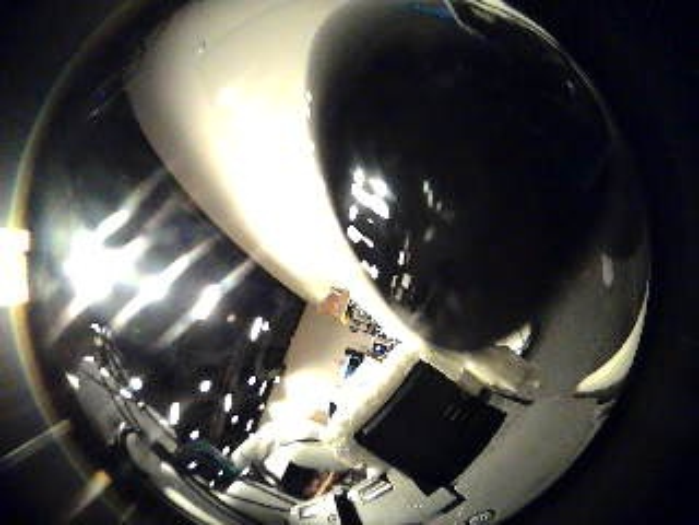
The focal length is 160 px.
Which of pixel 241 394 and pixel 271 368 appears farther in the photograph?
pixel 271 368

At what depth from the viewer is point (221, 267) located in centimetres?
279.8

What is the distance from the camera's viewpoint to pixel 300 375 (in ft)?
15.452

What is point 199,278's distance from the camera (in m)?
2.363

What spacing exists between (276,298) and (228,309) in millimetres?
1518

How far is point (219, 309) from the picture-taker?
9.158 feet

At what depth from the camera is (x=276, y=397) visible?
14.111 feet

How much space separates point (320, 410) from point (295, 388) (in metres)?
1.073

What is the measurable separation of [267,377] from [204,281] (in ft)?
12.863

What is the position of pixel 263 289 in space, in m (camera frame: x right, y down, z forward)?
(-2.183, 0.791, 3.924)

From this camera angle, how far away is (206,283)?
98.53 inches

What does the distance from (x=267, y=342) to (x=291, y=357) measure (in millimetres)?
1359

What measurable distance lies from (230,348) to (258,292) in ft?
5.195

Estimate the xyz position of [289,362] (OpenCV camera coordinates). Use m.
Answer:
(-2.069, 3.599, 5.032)

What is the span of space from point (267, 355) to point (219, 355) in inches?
71.25

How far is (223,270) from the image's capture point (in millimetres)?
2841

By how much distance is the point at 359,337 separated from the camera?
503.0 cm

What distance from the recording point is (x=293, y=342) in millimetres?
5412

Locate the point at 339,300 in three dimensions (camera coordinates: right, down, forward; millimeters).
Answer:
(-141, 651, 2538)
